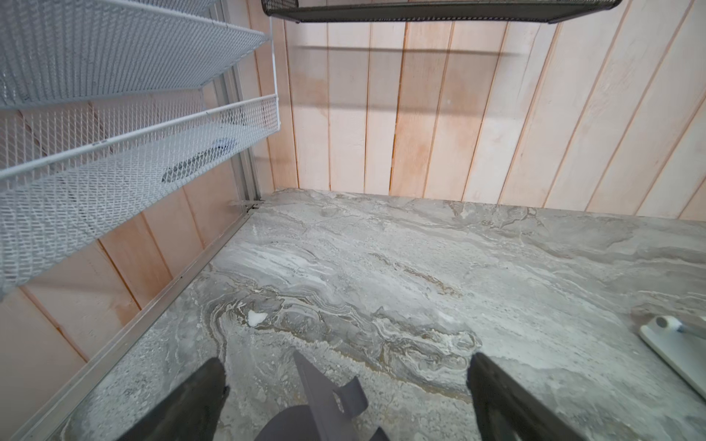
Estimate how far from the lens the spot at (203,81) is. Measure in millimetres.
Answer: 345mm.
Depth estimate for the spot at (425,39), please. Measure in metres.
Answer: 0.372m.
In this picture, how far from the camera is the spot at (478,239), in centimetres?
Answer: 37.7cm.
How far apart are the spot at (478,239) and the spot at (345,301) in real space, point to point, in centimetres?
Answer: 23.3cm.
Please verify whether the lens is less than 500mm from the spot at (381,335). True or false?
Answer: True.
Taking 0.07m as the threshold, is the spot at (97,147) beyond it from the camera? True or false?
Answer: True.
